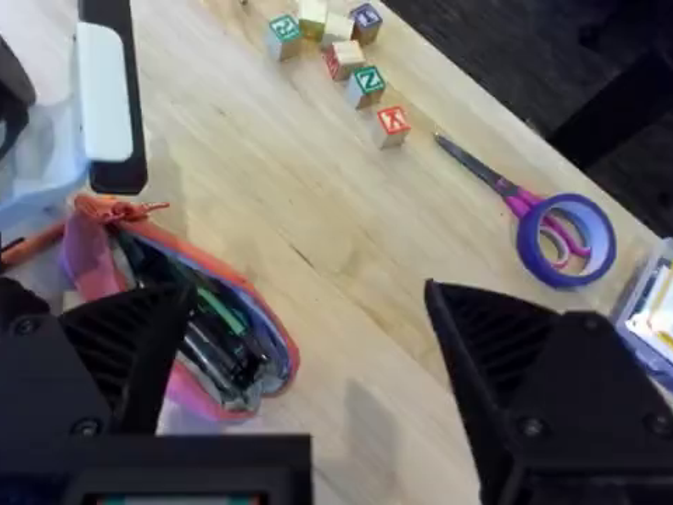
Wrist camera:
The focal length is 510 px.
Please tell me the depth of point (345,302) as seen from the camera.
around 49 cm
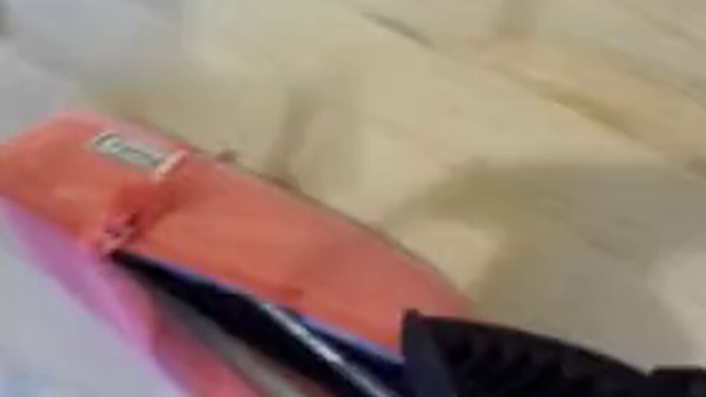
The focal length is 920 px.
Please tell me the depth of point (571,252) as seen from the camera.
around 42 cm
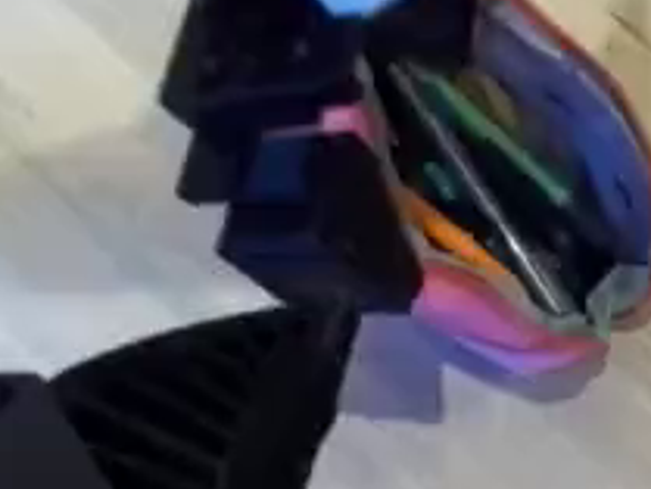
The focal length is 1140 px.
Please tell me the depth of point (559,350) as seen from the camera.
around 44 cm
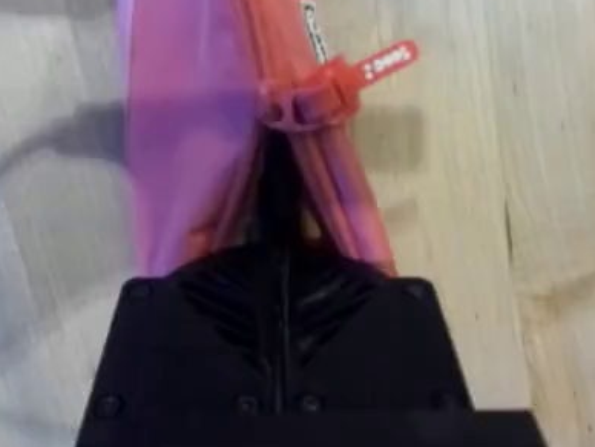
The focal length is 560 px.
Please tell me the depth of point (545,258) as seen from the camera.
around 29 cm
